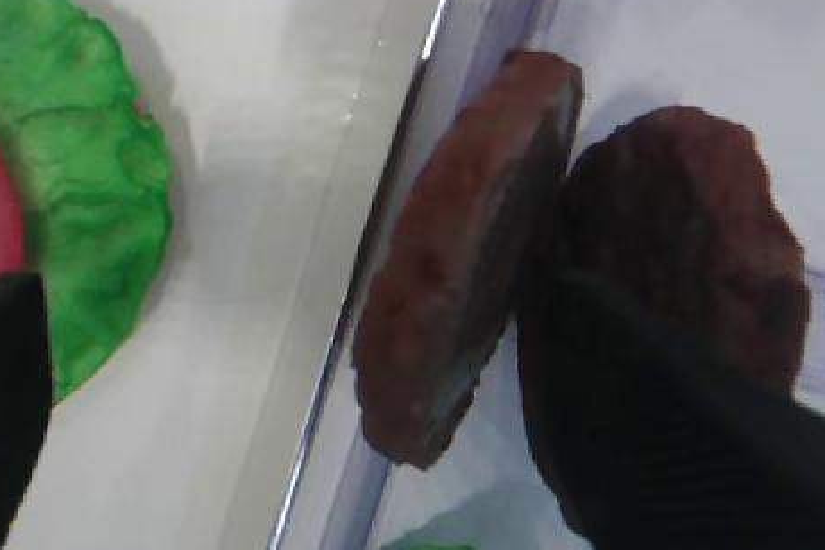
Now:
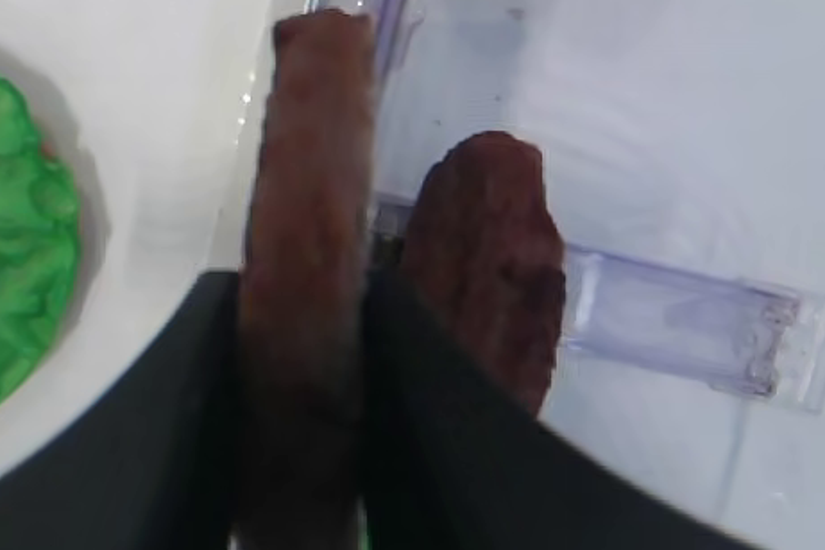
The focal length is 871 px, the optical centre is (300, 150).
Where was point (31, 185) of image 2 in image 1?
[120, 144]
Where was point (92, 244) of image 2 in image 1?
[180, 216]
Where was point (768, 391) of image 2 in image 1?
out of view
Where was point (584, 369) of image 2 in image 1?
hidden
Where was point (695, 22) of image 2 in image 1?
out of view
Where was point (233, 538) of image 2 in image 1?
on the gripper
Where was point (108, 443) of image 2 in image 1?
on the gripper
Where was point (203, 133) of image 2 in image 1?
[313, 96]
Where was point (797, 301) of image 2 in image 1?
out of view
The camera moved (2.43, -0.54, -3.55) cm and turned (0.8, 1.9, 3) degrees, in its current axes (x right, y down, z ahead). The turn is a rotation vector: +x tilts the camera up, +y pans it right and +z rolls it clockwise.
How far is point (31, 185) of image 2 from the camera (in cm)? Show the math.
Match in image 1: (120, 144)
Lens distortion: small
Without the rotation = (120, 144) rotated by (-0.8, -1.9, -3) degrees = (90, 166)
Parallax in x = 90 − 31 = 59 px
Pixels from centre = 90 − 300 = -210 px
Depth = (focal length × move right − pixels from centre × move ahead) ÷ parallax = (871 × 2.43 − (-210) × (-3.55)) ÷ 59 = (2116.53 − 745.5) ÷ 59 = 1371.03 ÷ 59 = 23.2 cm
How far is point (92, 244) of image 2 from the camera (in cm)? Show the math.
Match in image 1: (180, 216)
Lens distortion: small
Without the rotation = (180, 216) rotated by (-0.8, -1.9, -3) degrees = (154, 236)
Parallax in x = 154 − 92 = 62 px
Pixels from centre = 154 − 300 = -146 px
Depth = (focal length × move right − pixels from centre × move ahead) ÷ parallax = (871 × 2.43 − (-146) × (-3.55)) ÷ 62 = (2116.53 − 518.3) ÷ 62 = 1598.23 ÷ 62 = 25.8 cm
